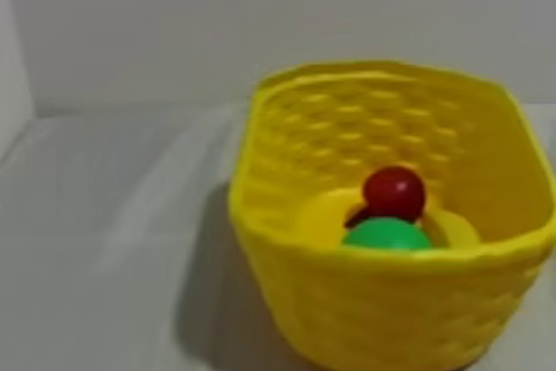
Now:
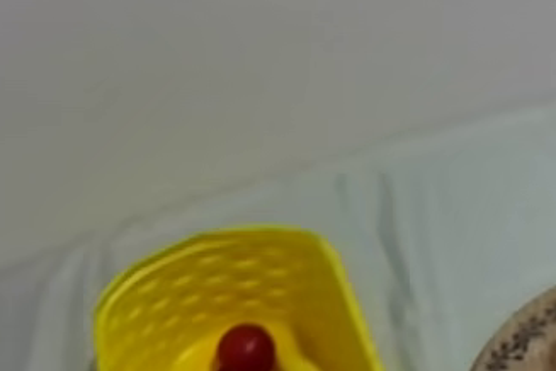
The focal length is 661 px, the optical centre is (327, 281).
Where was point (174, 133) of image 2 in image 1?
[369, 18]
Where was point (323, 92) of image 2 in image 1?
[518, 26]
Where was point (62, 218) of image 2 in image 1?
[231, 71]
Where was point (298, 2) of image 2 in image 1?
out of view
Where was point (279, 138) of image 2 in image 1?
[465, 60]
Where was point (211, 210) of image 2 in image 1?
hidden
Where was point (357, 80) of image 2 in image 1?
[551, 26]
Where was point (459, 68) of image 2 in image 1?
out of view
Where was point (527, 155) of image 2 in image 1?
out of view
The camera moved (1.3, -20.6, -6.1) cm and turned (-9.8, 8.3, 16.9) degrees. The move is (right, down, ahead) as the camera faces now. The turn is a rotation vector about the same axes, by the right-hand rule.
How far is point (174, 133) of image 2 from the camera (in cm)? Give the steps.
In image 1: (369, 18)
Lens distortion: too large to triangulate
Depth ≈ 62.0 cm
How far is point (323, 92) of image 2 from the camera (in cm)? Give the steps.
In image 1: (518, 26)
Lens distortion: too large to triangulate
Depth ≈ 63.4 cm
